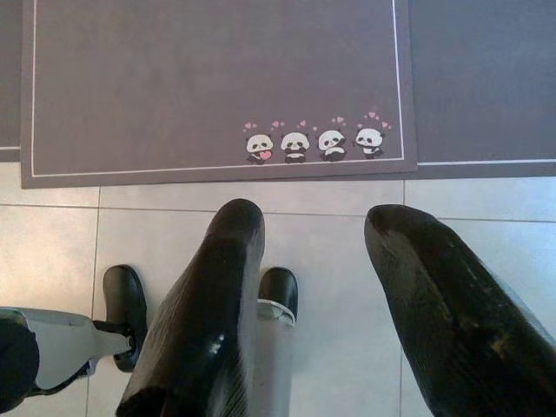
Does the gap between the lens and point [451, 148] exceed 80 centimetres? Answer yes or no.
No.

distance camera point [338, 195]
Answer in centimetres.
Roughly 61.5 centimetres.

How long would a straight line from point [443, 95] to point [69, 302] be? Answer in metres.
Roughly 0.785 metres.

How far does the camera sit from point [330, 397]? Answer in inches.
Roughly 23.8 inches.

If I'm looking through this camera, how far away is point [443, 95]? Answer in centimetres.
Roughly 59.8 centimetres.

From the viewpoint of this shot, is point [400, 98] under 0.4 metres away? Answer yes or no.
No.

